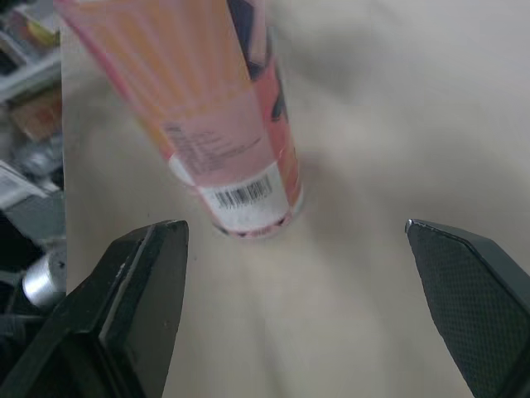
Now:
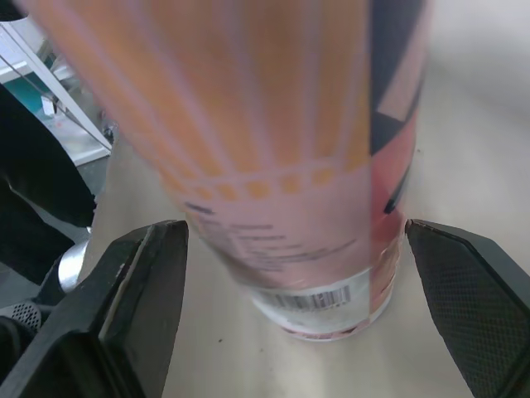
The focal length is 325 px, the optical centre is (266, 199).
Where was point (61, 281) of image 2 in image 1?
[28, 295]
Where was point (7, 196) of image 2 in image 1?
out of view
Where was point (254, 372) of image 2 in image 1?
[224, 254]
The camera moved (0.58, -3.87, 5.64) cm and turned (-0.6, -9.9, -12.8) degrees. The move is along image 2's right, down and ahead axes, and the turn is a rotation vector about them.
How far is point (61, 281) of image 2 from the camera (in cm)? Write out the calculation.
Same point in image 1: (28, 295)
Lens distortion: small
Without the rotation = (28, 295) rotated by (0.6, 9.9, 12.8) degrees = (93, 238)
Disparity in y = 238 - 281 = -43 px
Pixels from centre = 238 - 199 = 39 px
Depth = (focal length × move down - pixels from centre × move ahead) / disparity = (325 × (-3.87) - 39 × 5.64) / (-43) = (-1257.75 - 219.96) / (-43) = -1477.71 / (-43) = 34.4 cm
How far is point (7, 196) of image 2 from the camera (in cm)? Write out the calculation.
Same point in image 1: out of view, so can't triangulate
Depth ≈ 73.7 cm
